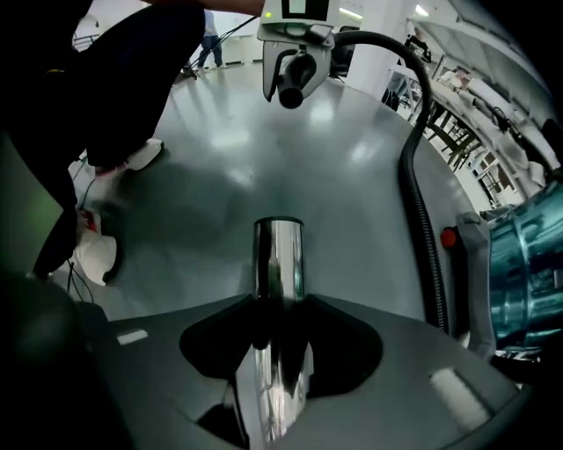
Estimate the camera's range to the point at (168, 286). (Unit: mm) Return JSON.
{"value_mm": 151}

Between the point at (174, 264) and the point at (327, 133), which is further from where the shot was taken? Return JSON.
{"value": "point at (327, 133)"}

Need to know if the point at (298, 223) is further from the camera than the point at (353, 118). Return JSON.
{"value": false}

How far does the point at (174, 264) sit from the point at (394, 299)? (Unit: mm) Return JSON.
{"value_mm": 344}

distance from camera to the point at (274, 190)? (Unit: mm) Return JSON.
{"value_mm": 222}

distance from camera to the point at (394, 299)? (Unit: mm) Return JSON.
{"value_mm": 157}

